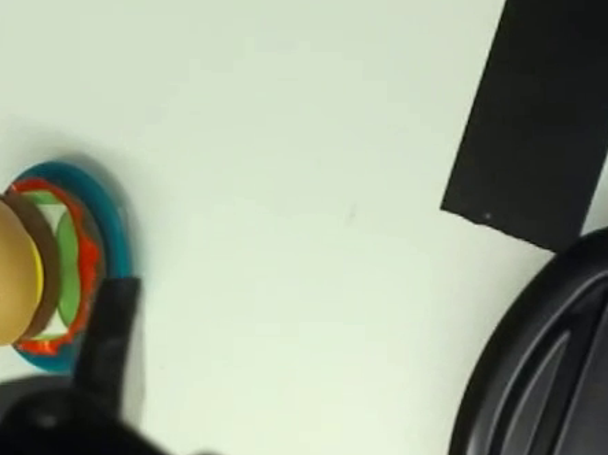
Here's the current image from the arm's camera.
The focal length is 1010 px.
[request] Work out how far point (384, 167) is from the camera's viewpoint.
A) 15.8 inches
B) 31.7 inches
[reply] A) 15.8 inches
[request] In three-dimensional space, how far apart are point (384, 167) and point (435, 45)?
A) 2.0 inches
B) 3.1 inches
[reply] A) 2.0 inches
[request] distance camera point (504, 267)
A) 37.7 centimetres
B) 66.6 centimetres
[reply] A) 37.7 centimetres
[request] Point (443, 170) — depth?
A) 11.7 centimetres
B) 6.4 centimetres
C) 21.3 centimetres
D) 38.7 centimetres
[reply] D) 38.7 centimetres
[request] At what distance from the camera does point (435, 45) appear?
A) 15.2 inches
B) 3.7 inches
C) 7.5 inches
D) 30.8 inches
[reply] A) 15.2 inches
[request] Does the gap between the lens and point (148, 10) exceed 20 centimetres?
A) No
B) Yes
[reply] B) Yes
